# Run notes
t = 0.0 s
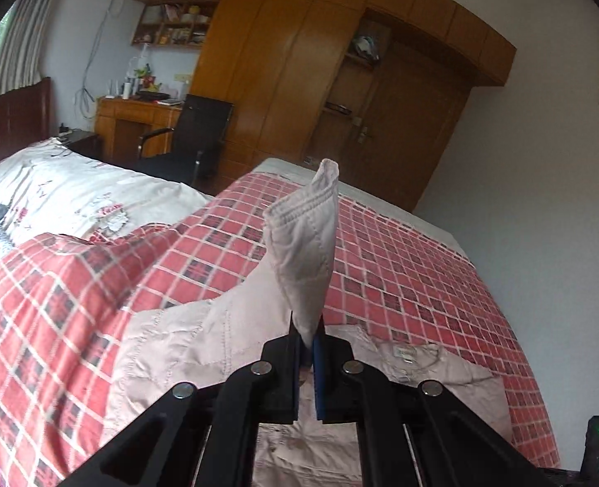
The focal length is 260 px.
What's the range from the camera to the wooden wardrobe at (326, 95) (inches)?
68 inches
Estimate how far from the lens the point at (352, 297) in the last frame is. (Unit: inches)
19 inches
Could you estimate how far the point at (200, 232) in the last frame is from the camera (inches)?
19 inches
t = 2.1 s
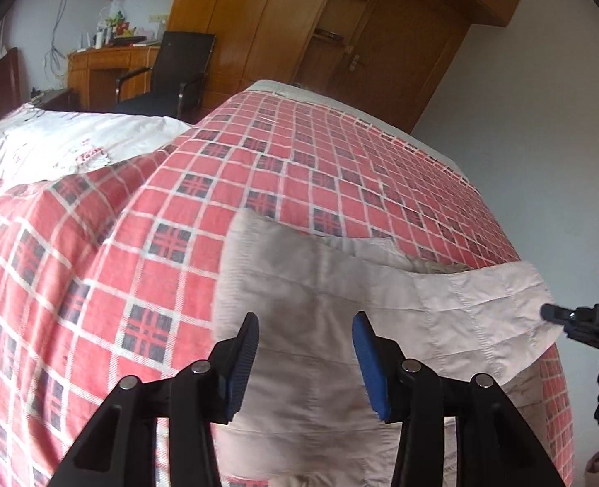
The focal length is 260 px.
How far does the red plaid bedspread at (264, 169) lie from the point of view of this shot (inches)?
16 inches
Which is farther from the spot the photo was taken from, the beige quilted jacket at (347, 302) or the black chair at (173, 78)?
The black chair
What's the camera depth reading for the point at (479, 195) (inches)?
34 inches
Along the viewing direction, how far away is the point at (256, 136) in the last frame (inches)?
19 inches
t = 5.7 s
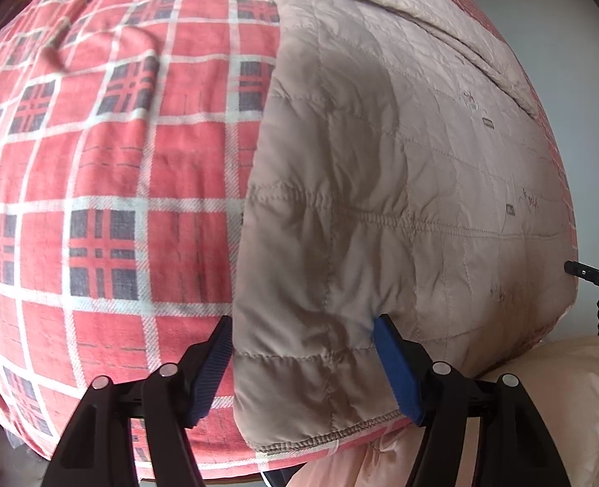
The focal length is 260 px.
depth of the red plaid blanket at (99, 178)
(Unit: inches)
4 inches
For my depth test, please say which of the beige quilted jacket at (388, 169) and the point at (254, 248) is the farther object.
The beige quilted jacket at (388, 169)
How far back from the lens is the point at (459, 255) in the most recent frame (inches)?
6 inches
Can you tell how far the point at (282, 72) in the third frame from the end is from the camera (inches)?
65 inches
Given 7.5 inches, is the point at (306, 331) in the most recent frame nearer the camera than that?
Yep
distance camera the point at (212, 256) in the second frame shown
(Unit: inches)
10 inches
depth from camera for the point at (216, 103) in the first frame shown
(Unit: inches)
68 inches
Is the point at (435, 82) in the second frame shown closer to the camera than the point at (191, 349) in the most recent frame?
Nope
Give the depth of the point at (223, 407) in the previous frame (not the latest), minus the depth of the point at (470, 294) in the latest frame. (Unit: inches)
-3 inches
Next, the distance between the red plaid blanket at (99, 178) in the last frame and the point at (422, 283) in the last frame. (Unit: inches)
7 inches
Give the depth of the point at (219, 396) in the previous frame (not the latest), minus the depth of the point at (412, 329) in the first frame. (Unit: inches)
-16 inches
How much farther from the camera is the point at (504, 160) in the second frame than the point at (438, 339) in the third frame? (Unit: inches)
40 inches
